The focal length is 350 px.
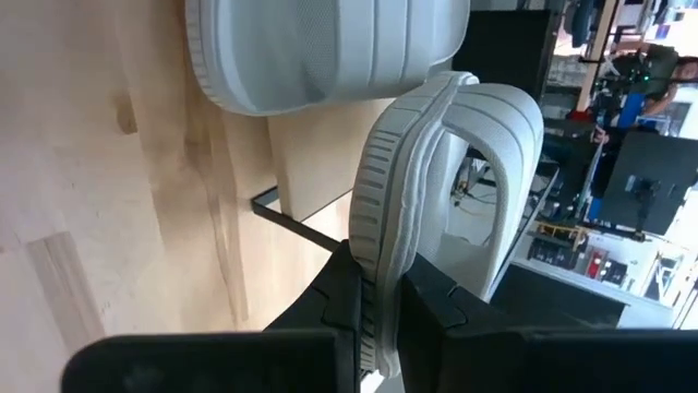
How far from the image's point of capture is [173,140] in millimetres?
218

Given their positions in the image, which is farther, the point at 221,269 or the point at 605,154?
the point at 605,154

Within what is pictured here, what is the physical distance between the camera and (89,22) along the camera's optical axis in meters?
0.17

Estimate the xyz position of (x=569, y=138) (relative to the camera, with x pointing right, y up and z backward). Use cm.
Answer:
(173.3, 43.0, -273.1)

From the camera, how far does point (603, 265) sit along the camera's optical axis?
4454 millimetres

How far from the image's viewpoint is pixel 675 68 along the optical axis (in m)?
2.38

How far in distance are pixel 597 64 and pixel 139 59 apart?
114.96 inches

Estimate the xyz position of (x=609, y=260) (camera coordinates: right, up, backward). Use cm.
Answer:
(328.4, -83.3, -439.0)

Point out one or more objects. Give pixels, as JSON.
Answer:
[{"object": "stowed grey slide", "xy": [322, 49]}, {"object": "held slide", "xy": [431, 186]}]

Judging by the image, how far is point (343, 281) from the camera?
0.08 metres

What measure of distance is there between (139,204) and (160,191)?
0.048 ft

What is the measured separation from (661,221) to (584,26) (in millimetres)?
1453

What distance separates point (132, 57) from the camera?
0.616 ft

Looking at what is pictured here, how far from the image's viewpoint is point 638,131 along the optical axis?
2389 millimetres

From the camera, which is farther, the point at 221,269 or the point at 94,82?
the point at 221,269

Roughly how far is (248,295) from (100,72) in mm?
199

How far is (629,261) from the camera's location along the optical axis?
423.6cm

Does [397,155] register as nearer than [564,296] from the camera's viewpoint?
Yes
